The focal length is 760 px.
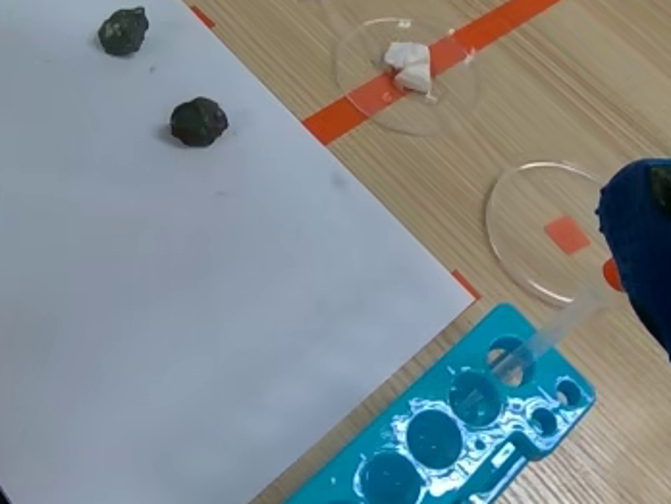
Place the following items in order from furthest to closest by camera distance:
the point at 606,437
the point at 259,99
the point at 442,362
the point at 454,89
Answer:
1. the point at 454,89
2. the point at 259,99
3. the point at 606,437
4. the point at 442,362

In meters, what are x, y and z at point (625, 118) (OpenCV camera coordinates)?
(0.179, -0.082, 0.451)

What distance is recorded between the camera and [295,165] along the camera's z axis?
1.277 ft

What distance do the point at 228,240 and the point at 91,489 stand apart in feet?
0.39

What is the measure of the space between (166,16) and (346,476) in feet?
0.94

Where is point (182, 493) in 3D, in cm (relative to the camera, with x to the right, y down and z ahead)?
(-5.9, 9.2, 30.6)

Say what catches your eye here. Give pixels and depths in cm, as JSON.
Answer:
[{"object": "blue tray", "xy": [409, 487], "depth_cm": 25.2}]

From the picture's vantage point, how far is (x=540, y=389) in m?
0.28

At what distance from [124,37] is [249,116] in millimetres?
78

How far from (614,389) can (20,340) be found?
10.51 inches

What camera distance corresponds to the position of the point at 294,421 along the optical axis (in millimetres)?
327

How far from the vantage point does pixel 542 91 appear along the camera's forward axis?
1.474 ft

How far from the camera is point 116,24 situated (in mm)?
389

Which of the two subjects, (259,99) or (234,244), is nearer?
(234,244)

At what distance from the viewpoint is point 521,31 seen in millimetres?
471

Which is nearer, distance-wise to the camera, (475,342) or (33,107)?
(475,342)

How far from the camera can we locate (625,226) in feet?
0.35

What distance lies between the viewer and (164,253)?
352mm
